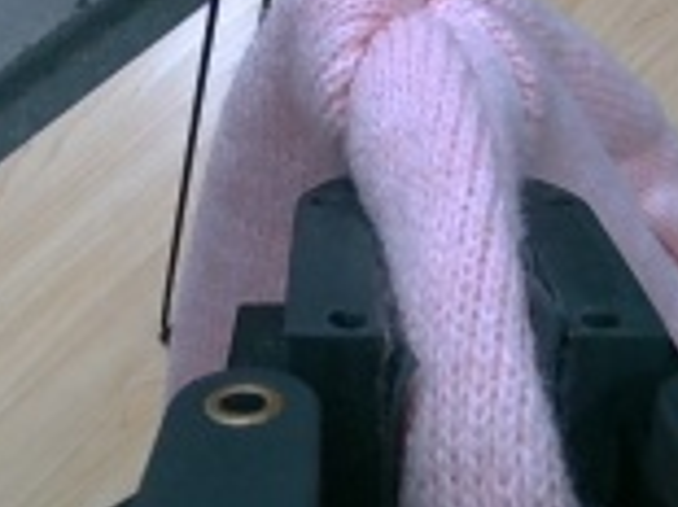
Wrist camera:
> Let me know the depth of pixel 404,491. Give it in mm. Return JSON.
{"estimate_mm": 82}
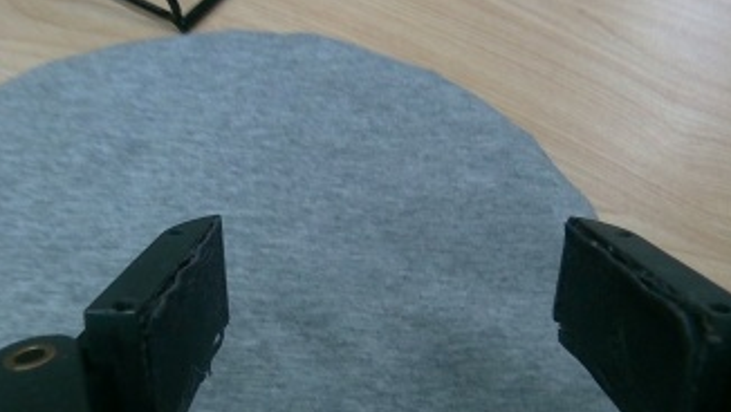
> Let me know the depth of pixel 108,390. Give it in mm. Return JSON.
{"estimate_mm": 62}
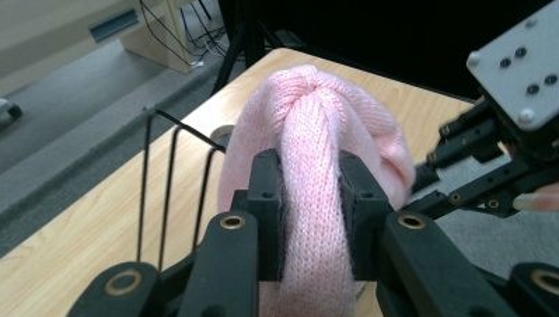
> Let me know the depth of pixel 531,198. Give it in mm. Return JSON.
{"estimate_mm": 179}
